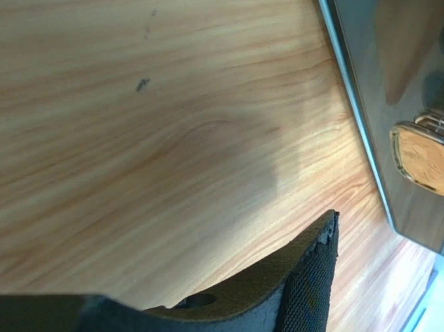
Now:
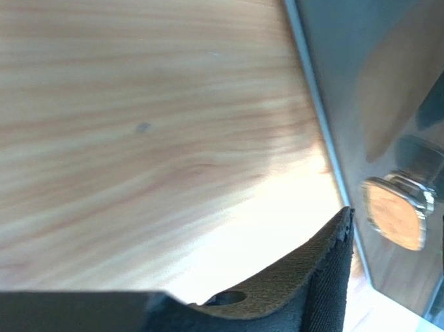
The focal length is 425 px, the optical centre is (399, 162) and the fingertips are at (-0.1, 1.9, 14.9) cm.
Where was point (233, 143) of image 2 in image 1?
[247, 94]
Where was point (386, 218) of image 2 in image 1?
[418, 164]
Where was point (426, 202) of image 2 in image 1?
out of view
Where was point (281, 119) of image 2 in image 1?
[297, 63]
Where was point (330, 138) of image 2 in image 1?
[349, 81]
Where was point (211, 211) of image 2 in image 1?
[230, 171]
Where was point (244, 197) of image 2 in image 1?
[264, 153]
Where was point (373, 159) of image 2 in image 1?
[395, 101]
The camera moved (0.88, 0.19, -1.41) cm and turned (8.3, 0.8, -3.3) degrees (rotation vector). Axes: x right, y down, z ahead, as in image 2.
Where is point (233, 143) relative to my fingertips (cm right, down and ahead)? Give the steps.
Match in image 1: (247, 94)
Lens distortion: small
Without the rotation = (247, 94) rotated by (-8.3, -0.8, 3.3) degrees = (245, 147)
Parallax in x = 245 - 233 = 12 px
Pixels from centre = 245 - 399 = -154 px
Depth = (focal length × move right - pixels from centre × move ahead) / parallax = (425 × 0.88 - (-154) × (-1.41)) / 12 = (374 - 217.14) / 12 = 156.86 / 12 = 13.1 cm
Right of the camera = (x - centre x) × depth / focal length = (233 - 399) × 13.1 / 425 = -5.1 cm
Down from the camera = (y - centre y) × depth / focal length = (143 - 162) × 13.1 / 425 = -0.6 cm
Offset = (right, down, depth) - fingertips = (-5.1, -0.6, 13.1) - (-0.1, 1.9, 14.9) = (-5.0, -2.5, -1.8) cm
Between the fingers? no
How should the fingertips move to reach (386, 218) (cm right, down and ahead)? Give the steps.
Match in image 1: (418, 164)
Lens distortion: small
Without the rotation = (418, 164) rotated by (-8.3, -0.8, 3.3) degrees = (410, 227)
Parallax in x = 410 - 386 = 24 px
Pixels from centre = 410 - 399 = 11 px
Depth = (focal length × move right - pixels from centre × move ahead) / parallax = (425 × 0.88 - 11 × (-1.41)) / 24 = (374 - (-15.51)) / 24 = 389.51 / 24 = 16.2 cm
Right of the camera = (x - centre x) × depth / focal length = (386 - 399) × 16.2 / 425 = -0.5 cm
Down from the camera = (y - centre y) × depth / focal length = (218 - 162) × 16.2 / 425 = 2.1 cm
Offset = (right, down, depth) - fingertips = (-0.5, 2.1, 16.2) - (-0.1, 1.9, 14.9) = (-0.4, 0.2, 1.3) cm
Between the fingers? maybe
